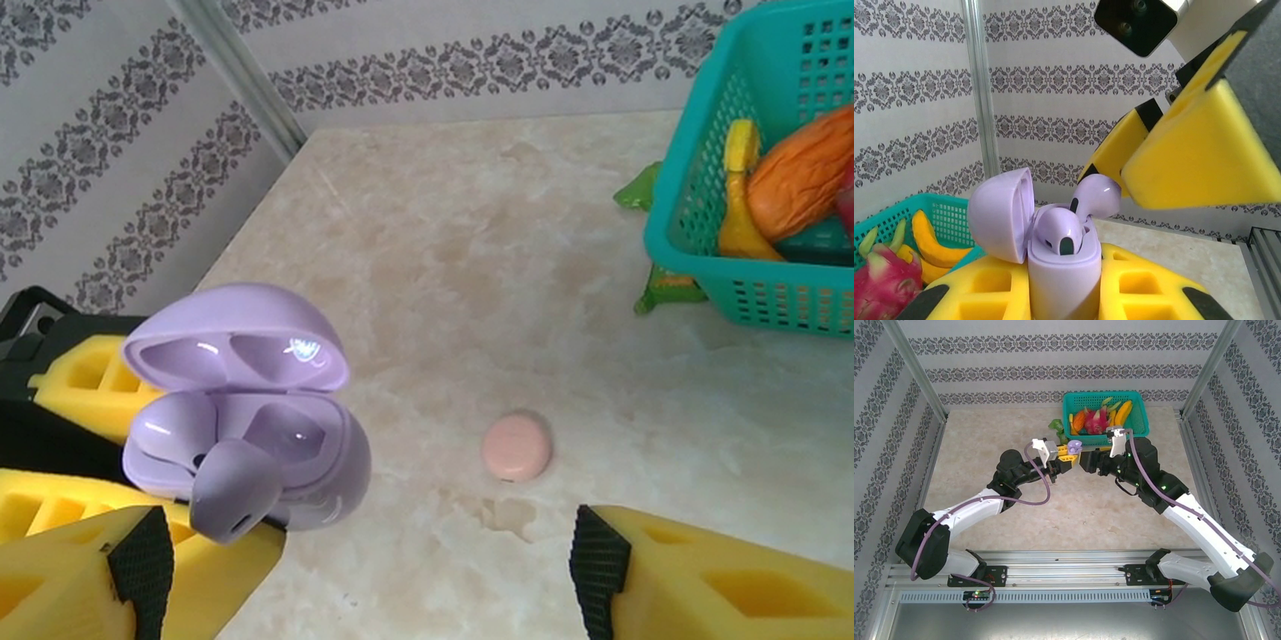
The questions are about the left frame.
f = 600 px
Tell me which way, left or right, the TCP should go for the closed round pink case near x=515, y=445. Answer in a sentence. To grasp the closed round pink case near x=515, y=445, the jaws have to slide right.
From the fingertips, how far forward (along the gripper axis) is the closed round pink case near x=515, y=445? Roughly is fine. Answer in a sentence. Measured along the approach axis, the fingertips are short of the closed round pink case near x=515, y=445 by 27 cm.
